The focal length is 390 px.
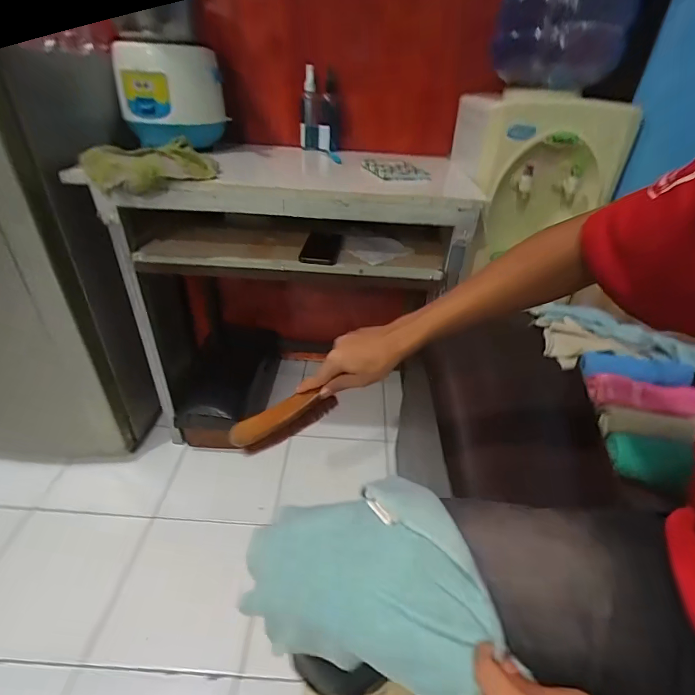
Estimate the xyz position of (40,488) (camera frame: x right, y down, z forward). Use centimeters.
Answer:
(-81.6, 37.5, 103.7)

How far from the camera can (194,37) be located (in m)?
0.878

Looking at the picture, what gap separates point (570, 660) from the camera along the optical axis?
293mm

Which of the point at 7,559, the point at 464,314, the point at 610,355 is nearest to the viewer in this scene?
the point at 464,314

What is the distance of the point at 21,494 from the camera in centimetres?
102.0

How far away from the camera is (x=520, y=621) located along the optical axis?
1.003 ft

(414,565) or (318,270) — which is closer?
(414,565)

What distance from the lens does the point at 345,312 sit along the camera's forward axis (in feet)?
4.862

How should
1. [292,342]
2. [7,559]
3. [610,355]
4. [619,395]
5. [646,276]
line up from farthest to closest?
[292,342]
[7,559]
[610,355]
[619,395]
[646,276]

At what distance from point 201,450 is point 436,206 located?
3.115ft

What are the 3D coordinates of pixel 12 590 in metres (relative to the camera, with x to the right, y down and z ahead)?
(-0.753, 0.546, 0.875)

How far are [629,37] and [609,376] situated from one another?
0.761m

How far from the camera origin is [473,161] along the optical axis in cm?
92.1

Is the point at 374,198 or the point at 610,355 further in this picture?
the point at 374,198

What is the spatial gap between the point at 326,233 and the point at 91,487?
0.910m

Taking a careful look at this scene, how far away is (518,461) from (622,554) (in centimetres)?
18.8

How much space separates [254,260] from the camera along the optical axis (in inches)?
33.01

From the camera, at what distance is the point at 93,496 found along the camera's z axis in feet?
3.350

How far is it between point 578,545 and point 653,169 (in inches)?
36.94

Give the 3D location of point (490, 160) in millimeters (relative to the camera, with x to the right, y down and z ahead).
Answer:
(337, -442, 919)

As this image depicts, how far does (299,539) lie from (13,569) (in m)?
0.943

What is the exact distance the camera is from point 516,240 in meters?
1.044

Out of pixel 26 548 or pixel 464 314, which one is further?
pixel 26 548
